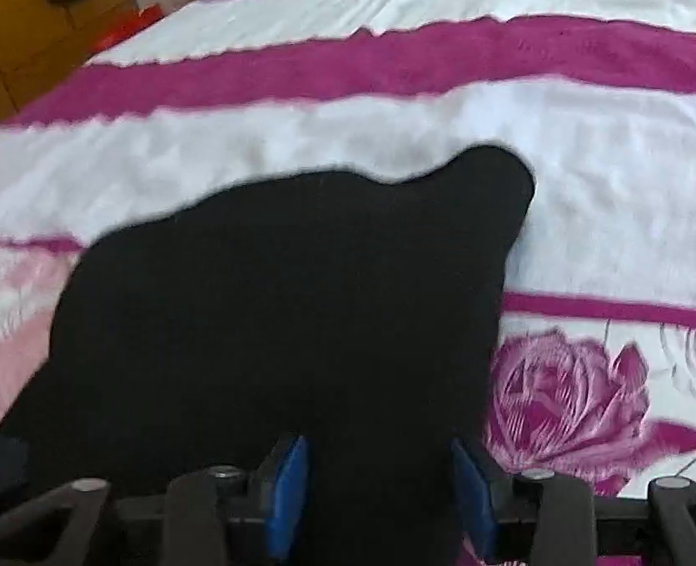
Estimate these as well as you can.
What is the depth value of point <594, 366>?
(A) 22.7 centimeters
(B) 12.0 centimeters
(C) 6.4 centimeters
A
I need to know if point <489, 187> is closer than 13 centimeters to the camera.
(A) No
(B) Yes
A
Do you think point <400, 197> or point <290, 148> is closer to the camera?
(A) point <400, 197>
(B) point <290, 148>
A
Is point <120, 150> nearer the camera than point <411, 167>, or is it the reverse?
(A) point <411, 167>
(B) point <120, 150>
A
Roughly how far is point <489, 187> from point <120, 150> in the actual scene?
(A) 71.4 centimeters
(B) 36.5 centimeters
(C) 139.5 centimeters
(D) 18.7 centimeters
B
